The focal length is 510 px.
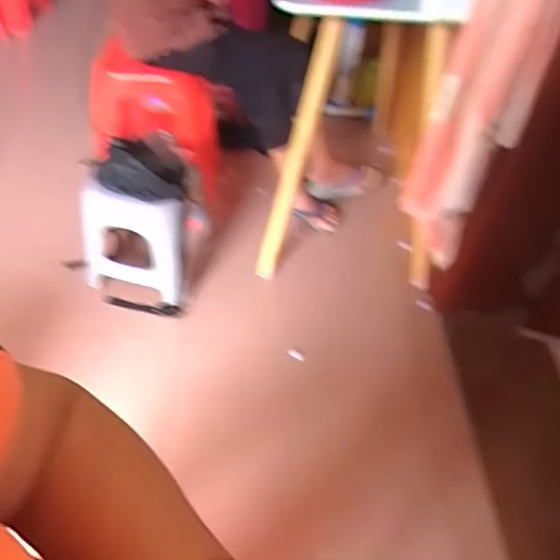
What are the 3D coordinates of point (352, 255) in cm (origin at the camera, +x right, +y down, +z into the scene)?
(22.9, -7.7, 164.8)

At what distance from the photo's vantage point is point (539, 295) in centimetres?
132.2

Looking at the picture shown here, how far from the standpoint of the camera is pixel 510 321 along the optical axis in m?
1.363

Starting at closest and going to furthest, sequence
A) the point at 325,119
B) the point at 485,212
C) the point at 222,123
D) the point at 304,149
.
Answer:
the point at 485,212 → the point at 304,149 → the point at 222,123 → the point at 325,119

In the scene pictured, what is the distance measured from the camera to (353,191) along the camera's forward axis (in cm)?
177.9

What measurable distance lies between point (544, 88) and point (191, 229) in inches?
36.72

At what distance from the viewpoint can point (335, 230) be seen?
172.6cm

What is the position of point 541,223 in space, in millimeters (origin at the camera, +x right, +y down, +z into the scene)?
(603, -130, 1231)

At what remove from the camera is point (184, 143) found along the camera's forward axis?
1851mm

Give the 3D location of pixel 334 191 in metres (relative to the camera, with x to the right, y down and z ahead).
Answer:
(0.183, -0.300, 1.763)

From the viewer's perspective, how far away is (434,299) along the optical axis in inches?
56.60

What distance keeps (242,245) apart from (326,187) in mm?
405

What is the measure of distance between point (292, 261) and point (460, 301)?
0.509 meters

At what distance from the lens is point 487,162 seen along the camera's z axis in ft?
3.626

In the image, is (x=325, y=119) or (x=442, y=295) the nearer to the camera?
(x=442, y=295)

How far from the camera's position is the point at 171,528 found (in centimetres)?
25.6

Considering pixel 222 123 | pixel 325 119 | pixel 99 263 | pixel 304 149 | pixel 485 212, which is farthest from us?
pixel 325 119

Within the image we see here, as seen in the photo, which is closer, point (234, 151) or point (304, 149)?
point (304, 149)

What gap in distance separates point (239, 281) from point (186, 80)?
1.875ft

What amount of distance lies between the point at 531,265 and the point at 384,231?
0.493 meters

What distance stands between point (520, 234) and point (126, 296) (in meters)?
1.019

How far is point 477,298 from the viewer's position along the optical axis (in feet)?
4.528

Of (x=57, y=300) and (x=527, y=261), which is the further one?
(x=57, y=300)
